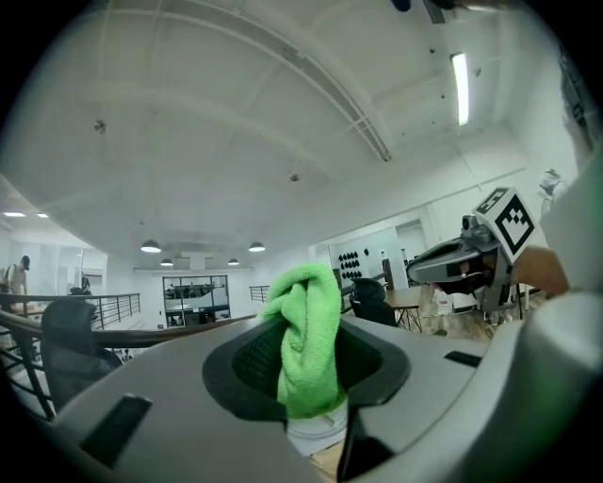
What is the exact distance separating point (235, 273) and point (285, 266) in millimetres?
3168

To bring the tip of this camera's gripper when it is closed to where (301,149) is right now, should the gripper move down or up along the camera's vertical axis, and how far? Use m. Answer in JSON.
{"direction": "up", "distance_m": 1.955}

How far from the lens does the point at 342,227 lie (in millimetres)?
3505

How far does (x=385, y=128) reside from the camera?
198.5 centimetres

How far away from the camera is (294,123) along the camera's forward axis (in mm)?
2071

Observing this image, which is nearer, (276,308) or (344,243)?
(276,308)

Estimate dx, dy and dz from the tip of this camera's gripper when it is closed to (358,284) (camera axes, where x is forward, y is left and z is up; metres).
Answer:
(0.840, -0.385, -0.245)

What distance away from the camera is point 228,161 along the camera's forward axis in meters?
2.593

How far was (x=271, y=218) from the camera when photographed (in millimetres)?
5001

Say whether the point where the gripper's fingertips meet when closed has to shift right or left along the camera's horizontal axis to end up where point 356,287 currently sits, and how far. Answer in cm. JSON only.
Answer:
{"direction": "right", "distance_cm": 38.1}

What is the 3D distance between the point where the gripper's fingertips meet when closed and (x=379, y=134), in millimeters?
3193

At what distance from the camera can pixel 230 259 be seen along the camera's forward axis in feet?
20.707

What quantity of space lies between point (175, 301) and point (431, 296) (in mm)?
9544

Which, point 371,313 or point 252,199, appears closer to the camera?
point 371,313

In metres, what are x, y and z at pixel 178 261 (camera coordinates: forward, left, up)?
(4.914, 5.298, -0.830)

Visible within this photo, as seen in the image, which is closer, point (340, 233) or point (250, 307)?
point (340, 233)

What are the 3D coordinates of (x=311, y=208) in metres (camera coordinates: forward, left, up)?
(4.142, -0.250, 1.017)

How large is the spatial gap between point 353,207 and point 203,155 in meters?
3.515

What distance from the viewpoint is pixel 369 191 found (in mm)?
3062

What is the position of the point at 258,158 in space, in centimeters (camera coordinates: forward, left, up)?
(270.0, 93.9, 177.0)

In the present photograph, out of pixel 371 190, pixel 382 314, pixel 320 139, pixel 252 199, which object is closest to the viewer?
pixel 382 314

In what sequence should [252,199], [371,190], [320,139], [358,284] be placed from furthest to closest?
[252,199] → [371,190] → [320,139] → [358,284]

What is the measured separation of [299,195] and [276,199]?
68.0cm

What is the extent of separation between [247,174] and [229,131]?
44.62 inches

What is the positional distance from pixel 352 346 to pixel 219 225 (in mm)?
5651

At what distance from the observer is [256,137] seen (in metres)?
2.228

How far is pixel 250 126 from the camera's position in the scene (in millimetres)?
1962
